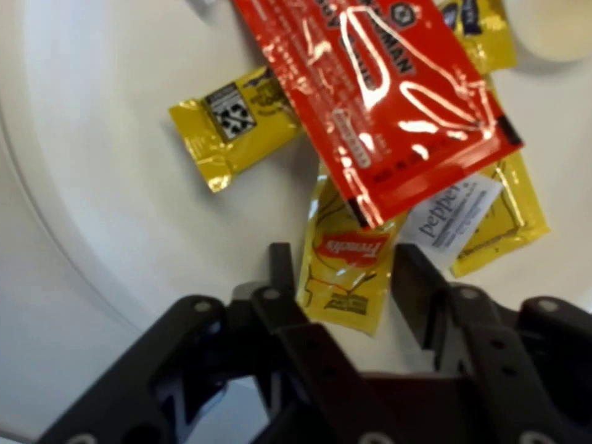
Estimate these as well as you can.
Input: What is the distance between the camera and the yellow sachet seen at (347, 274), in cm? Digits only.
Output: 16.4
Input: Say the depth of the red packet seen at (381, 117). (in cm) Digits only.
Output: 12.4
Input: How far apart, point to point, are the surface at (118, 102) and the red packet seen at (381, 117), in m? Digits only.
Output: 0.078
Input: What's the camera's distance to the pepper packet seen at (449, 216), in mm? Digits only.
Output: 163
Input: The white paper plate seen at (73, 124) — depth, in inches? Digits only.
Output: 5.0
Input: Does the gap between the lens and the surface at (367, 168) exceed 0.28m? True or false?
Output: False.
